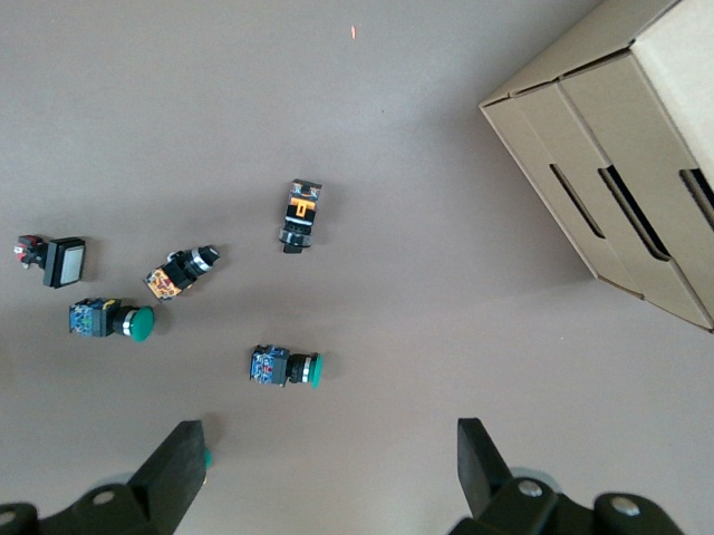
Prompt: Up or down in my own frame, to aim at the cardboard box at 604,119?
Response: up

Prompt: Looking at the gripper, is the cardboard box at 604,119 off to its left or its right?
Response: right

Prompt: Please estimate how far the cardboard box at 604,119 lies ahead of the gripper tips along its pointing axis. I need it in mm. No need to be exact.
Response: around 118 millimetres

